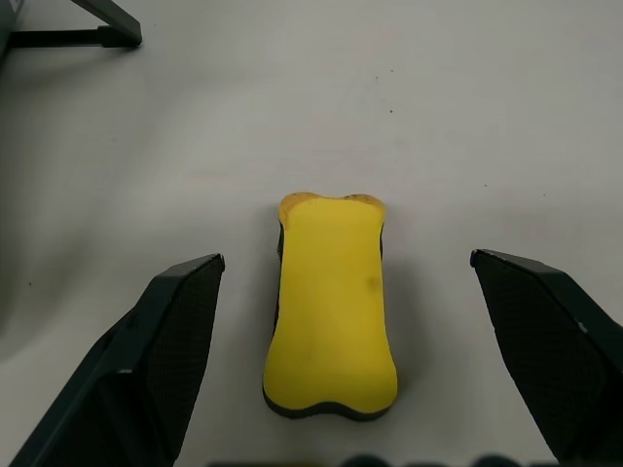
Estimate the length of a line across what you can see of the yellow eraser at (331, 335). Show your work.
Actual size ≈ 6.5 cm
Edge pixels: (329, 411), (336, 198)
Apparent size = √((336 − 329)² + (411 − 198)²) = 213 px
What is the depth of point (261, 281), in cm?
13.2
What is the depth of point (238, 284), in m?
0.131
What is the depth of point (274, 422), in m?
0.108
